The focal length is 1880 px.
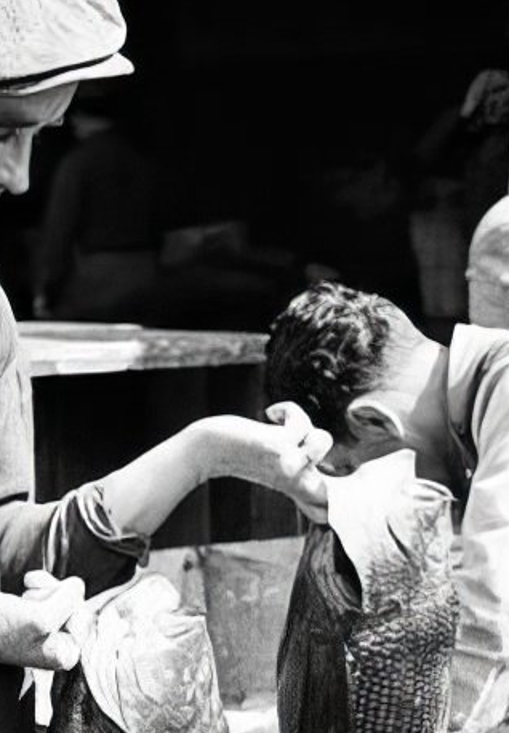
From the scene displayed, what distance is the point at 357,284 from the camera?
29.0ft

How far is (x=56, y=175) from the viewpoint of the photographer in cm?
919

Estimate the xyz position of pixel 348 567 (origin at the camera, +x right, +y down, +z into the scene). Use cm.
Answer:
(13, 28, 267)

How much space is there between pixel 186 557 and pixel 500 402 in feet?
7.47

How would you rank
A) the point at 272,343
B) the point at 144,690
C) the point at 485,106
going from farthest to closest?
the point at 485,106 > the point at 272,343 > the point at 144,690

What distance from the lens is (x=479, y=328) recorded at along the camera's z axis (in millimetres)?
3946

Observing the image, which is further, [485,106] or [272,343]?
[485,106]

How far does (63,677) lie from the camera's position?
2389mm

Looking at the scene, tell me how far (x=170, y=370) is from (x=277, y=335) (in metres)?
2.13

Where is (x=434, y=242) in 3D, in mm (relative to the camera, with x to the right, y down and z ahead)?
(811, -559, 8477)

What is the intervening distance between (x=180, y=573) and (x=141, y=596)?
3.37 m

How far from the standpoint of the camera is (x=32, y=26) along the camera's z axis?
2.15 metres

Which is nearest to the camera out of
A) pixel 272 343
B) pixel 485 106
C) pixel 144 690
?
pixel 144 690

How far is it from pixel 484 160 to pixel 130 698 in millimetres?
6170

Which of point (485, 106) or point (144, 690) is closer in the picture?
point (144, 690)

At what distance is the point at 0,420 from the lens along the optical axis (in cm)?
260

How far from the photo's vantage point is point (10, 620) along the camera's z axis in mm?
2314

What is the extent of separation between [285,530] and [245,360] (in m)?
0.57

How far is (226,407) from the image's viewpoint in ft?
20.4

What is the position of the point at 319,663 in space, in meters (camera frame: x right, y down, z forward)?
(0.09, 0.43, 2.71)

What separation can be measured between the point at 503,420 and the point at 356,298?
0.42 m

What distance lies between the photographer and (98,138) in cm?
907
